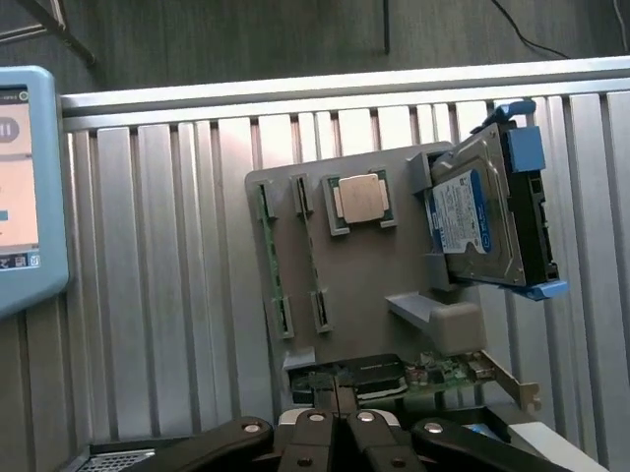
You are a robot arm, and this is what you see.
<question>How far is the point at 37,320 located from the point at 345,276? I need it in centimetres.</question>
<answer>about 29.8 centimetres</answer>
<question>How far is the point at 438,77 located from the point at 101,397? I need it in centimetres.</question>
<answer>about 45.9 centimetres</answer>
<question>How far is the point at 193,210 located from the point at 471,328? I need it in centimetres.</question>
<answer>about 27.0 centimetres</answer>
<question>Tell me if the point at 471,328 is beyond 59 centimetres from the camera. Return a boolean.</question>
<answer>false</answer>
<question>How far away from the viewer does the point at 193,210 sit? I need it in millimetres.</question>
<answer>about 379 millimetres</answer>
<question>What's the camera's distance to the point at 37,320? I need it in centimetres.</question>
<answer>about 36.9 centimetres</answer>
